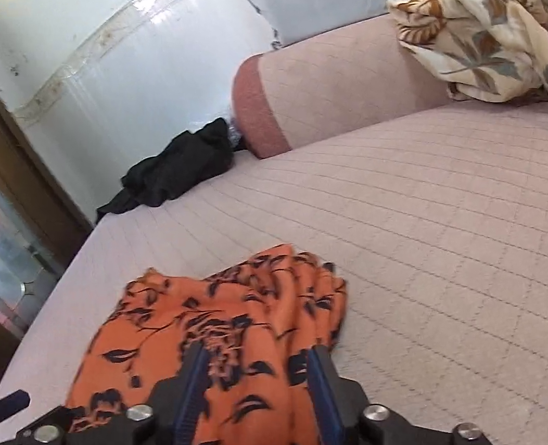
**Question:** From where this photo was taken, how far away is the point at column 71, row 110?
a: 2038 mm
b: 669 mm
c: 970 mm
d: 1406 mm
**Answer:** c

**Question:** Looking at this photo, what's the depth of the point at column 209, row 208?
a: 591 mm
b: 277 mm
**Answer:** a

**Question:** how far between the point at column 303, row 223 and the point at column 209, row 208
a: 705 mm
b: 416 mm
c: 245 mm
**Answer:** c

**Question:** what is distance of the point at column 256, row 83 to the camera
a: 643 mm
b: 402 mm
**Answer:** a

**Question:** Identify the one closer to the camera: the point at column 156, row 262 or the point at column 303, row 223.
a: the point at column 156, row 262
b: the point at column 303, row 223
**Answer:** b

